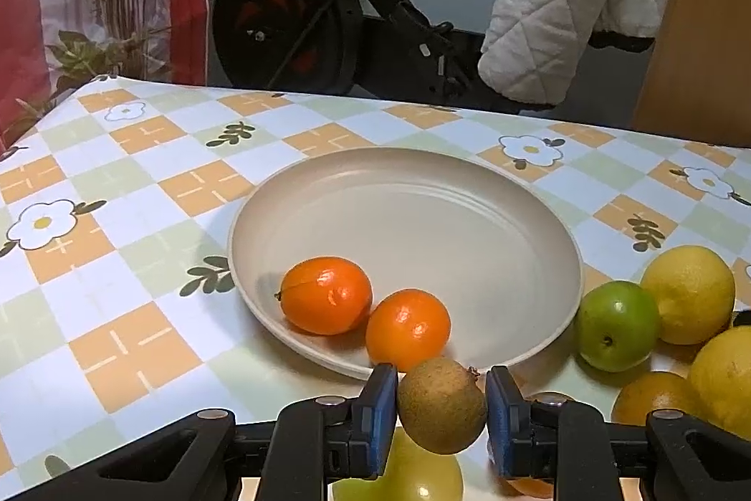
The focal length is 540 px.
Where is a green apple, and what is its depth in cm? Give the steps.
Position in the image: (615, 323)
Endpoints: (617, 281), (617, 372)
Apparent size = 372 - 281 = 91 px
Actual size ≈ 4.6 cm
Distance = focal length · actual size / apparent size = 540 · 4.6 / 91 = 27.3 cm
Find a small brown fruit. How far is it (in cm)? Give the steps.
Position in the image: (441, 404)
Endpoints: (441, 357), (441, 454)
Apparent size = 454 - 357 = 97 px
Actual size ≈ 2.7 cm
Distance = focal length · actual size / apparent size = 540 · 2.7 / 97 = 15.0 cm
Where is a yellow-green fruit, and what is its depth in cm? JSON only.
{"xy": [739, 372], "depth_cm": 22.0}
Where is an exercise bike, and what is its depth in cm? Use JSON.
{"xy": [289, 26], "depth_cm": 117.4}
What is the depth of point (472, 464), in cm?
22.0
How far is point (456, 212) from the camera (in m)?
0.354
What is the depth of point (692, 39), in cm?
62.1
